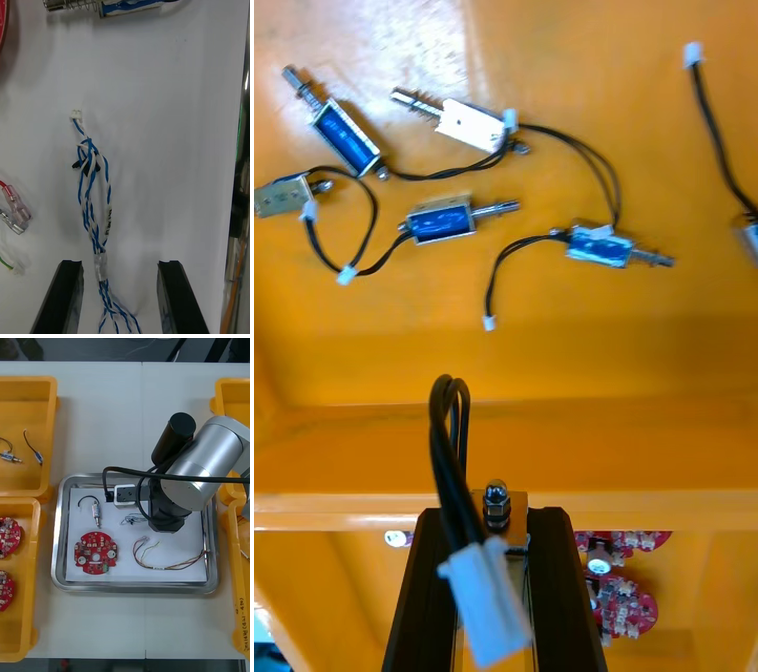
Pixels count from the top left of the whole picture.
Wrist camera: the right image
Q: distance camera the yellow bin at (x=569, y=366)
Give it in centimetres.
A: approximately 24.2 cm
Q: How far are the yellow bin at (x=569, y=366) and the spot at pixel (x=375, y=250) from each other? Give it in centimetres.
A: approximately 12.6 cm
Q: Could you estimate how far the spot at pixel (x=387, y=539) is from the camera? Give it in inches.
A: approximately 11.5 in
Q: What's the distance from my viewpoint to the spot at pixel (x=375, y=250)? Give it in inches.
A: approximately 8.4 in
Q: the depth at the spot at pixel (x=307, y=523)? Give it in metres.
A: approximately 0.223 m
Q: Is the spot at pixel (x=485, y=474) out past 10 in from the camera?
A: no
